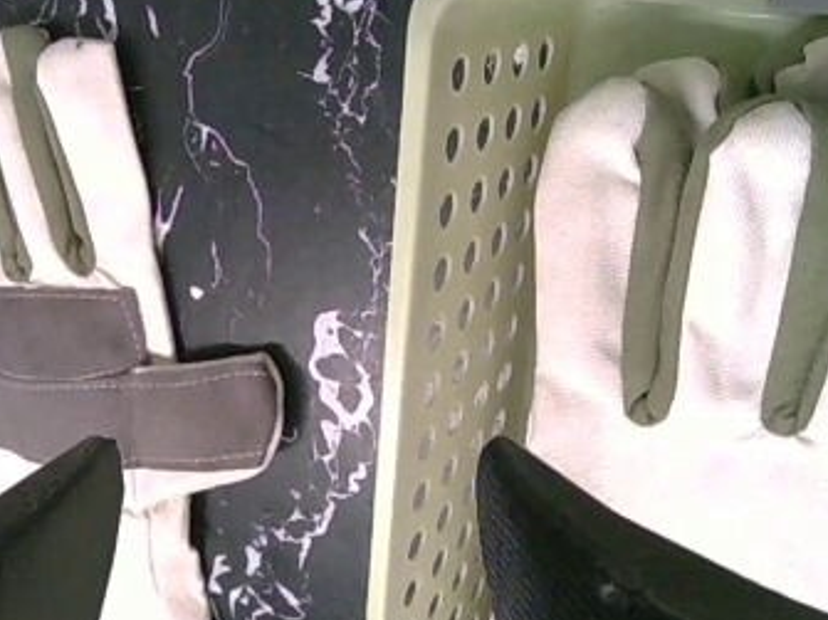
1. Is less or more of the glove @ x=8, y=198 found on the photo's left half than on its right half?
more
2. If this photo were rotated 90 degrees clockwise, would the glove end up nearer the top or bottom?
top
